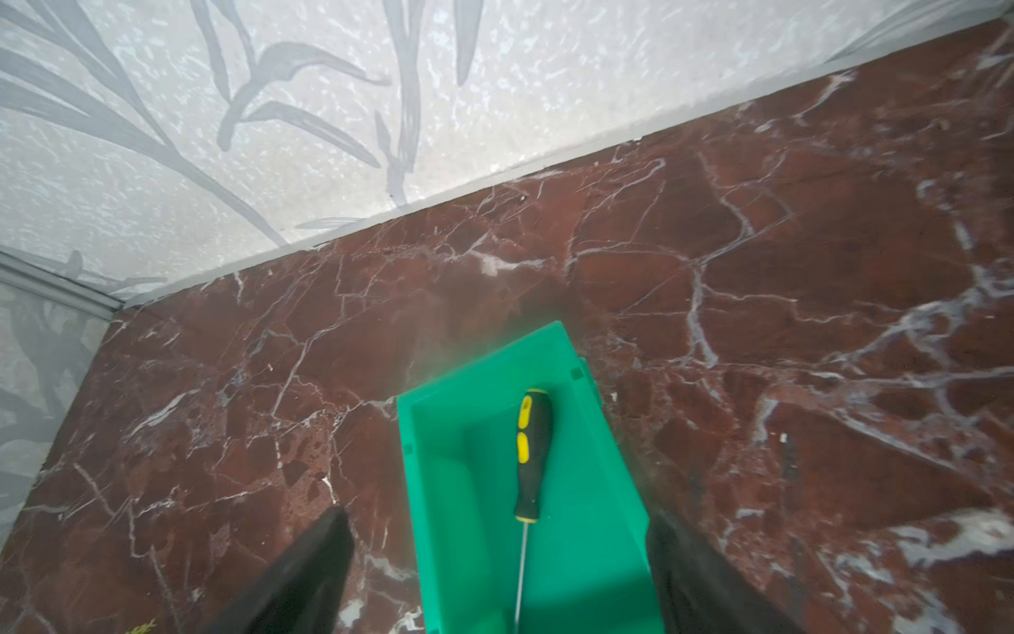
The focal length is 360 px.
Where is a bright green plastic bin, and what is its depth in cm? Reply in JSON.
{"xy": [589, 590], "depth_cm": 22.6}
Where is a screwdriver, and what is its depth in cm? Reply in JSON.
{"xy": [536, 410], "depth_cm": 25.9}
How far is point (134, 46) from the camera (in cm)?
31.5
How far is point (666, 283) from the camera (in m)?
0.29
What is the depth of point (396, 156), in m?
0.41
